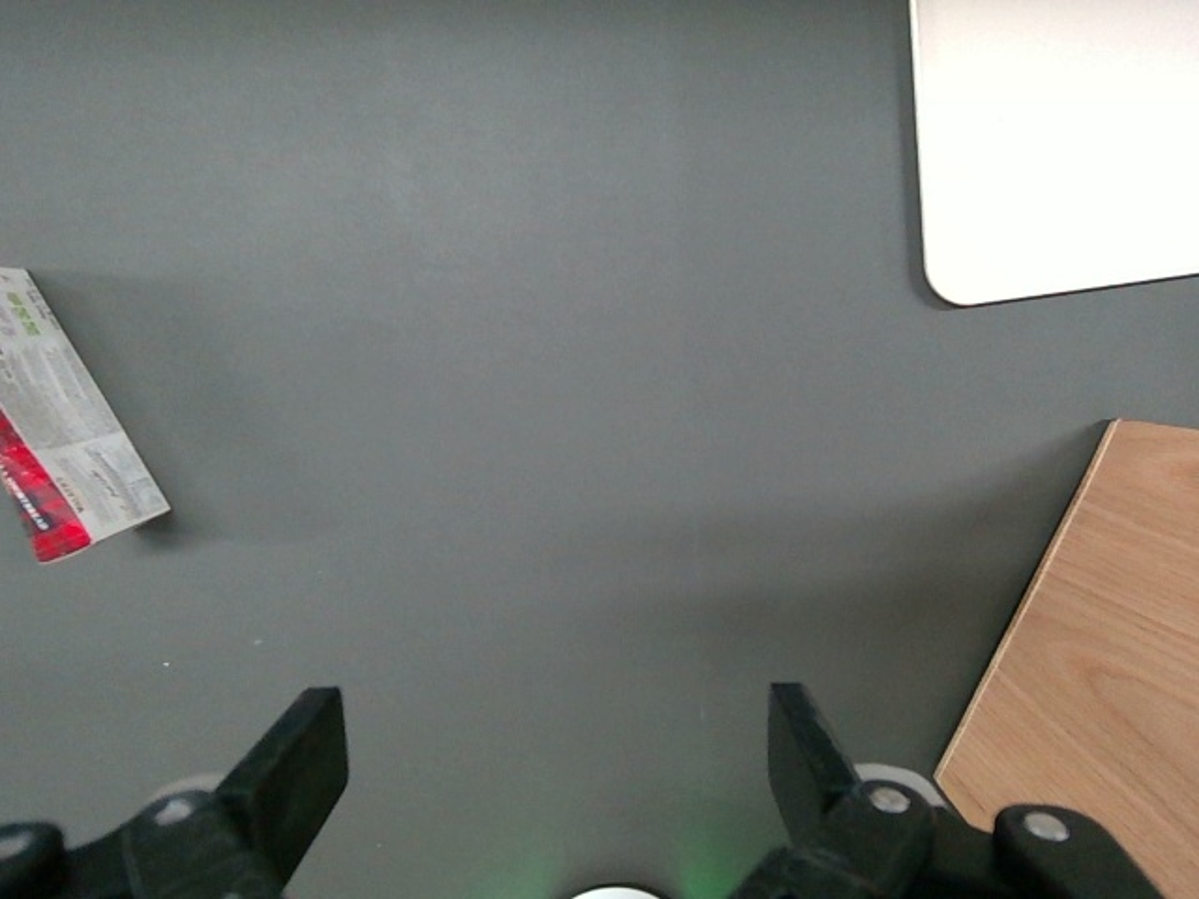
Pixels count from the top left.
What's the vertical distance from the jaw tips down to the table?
The tips are 43.6 centimetres up.

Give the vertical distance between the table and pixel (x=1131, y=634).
Its height is 12.8 centimetres.

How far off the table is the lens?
The camera is at 58.6 centimetres.

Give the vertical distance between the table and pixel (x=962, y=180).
It's 0.0 centimetres up.

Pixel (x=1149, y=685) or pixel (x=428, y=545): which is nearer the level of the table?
Pixel (x=428, y=545) is lower.

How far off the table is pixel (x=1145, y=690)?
It's 15.9 centimetres up.

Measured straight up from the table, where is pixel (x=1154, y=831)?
Its height is 21.1 centimetres.

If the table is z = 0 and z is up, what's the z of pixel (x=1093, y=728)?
It's 13.9 centimetres up.

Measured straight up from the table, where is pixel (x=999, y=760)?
Its height is 8.0 centimetres.

